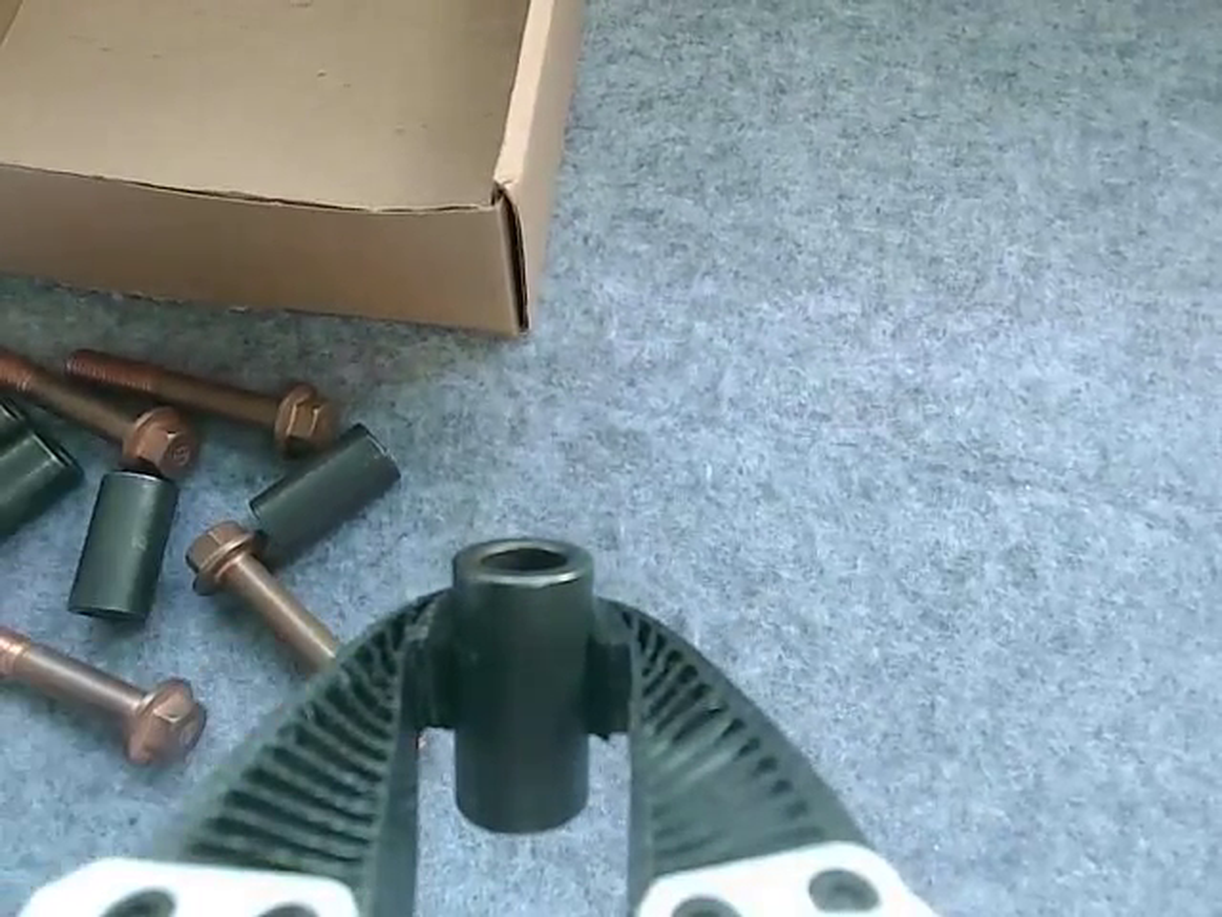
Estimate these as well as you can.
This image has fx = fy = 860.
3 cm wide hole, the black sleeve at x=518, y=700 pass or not yes
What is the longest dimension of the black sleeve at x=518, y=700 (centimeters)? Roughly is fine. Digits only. 4
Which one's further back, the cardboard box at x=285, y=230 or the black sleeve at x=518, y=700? cardboard box
